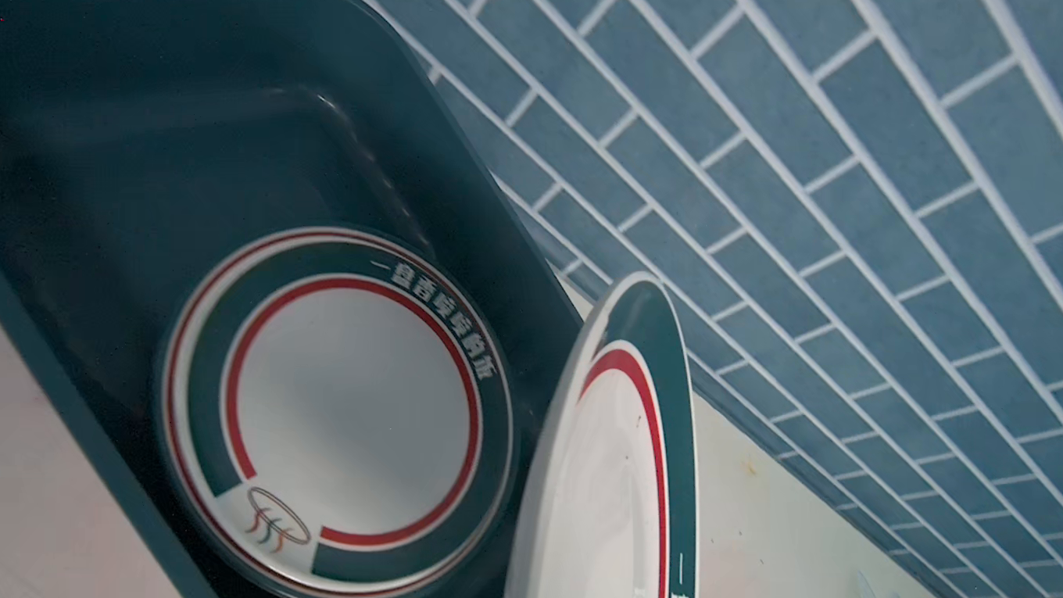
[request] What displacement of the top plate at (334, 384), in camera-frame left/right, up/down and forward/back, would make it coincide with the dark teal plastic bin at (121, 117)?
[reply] Left by 11.0 cm / up by 13.5 cm / back by 1.2 cm
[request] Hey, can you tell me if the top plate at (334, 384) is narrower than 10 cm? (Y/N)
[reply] N
